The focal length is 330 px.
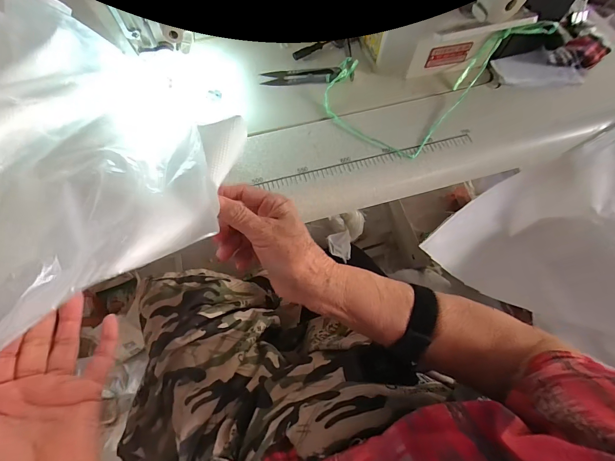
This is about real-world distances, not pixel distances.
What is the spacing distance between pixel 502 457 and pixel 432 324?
96 mm

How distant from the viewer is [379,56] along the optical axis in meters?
0.404

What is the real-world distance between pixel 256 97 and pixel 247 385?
35.7 centimetres

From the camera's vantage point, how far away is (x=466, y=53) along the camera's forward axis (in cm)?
39.6

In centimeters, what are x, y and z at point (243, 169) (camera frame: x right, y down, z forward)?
(-6.8, -6.5, 35.3)

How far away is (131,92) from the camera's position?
35.8 cm

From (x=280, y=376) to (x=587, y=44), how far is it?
0.571m

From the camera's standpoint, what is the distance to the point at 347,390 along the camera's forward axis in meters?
0.342

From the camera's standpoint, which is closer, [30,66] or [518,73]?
[30,66]

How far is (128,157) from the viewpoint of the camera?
0.273 metres

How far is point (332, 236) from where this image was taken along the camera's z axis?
1.703 feet

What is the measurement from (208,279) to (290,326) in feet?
0.547

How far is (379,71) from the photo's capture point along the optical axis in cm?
41.0

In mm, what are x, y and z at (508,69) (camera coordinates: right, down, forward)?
(254, -203, 415)

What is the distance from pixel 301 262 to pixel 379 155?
6.80 inches

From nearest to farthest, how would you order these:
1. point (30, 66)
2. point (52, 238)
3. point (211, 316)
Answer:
point (52, 238) < point (30, 66) < point (211, 316)

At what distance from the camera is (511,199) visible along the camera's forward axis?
458 millimetres

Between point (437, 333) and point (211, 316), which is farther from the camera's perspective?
point (211, 316)

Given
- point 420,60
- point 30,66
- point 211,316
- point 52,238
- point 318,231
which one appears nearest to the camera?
point 52,238

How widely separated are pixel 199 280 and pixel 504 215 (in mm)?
480

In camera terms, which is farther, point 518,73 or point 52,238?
point 518,73

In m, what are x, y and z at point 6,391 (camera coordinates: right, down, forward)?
(-0.203, 0.108, 0.221)

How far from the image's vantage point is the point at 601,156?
387 mm
